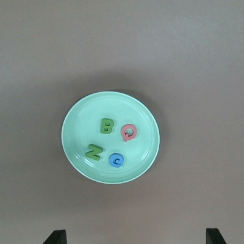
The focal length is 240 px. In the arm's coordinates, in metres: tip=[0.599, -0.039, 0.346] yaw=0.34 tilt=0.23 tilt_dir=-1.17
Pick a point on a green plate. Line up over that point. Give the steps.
Green plate: pixel (108, 103)
Going straight down, the gripper lands at: (142, 120)
Offset right in the picture ≈ -0.067 m
Offset up in the picture ≈ 0.035 m
Picture right, in the arm's axes = (cos(yaw), sin(yaw)) = (cos(0.34), sin(0.34)) = (0.943, 0.333)
Picture up, in the arm's axes = (-sin(yaw), cos(yaw)) = (-0.333, 0.943)
Move = offset right * picture right + offset up * picture up = -0.067 * (0.943, 0.333) + 0.035 * (-0.333, 0.943) = (-0.075, 0.011) m
New position = tip + move = (0.599, -0.039) + (-0.075, 0.011) = (0.524, -0.028) m
Distance to move = sqrt((-0.075)^2 + 0.011^2) = 0.076 m
Already lined up (within 0.02 m)? 0.076 >= 0.02, so no
